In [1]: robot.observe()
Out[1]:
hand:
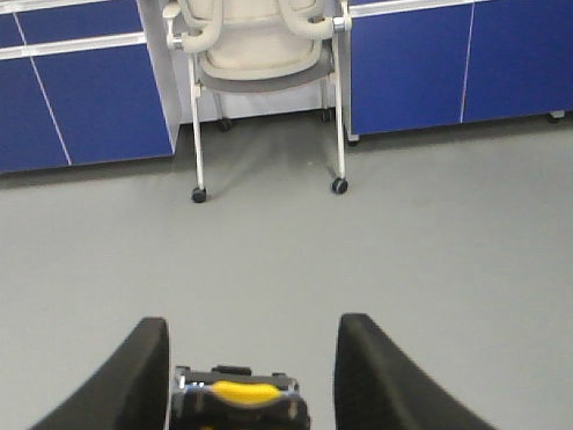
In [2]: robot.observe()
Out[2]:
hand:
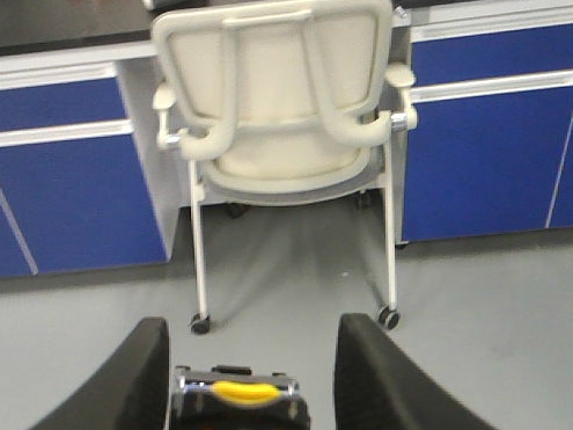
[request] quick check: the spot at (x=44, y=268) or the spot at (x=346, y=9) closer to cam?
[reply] The spot at (x=346, y=9).
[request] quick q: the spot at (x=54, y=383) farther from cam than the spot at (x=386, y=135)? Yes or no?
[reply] Yes.
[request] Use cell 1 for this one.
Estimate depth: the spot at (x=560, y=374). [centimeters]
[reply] 133 cm.
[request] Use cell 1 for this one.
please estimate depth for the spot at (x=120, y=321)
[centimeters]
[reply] 156 cm.
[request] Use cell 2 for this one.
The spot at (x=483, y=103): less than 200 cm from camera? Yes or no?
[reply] Yes.
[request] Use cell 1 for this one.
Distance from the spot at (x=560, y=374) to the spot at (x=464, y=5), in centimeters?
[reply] 113 cm.
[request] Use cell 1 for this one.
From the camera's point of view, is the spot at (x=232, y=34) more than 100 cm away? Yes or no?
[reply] Yes.
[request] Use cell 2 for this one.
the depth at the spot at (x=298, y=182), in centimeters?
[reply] 124 cm.
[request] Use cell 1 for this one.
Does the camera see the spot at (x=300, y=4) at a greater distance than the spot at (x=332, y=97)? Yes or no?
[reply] No.
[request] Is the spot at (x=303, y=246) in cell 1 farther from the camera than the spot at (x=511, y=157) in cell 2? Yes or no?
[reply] Yes.
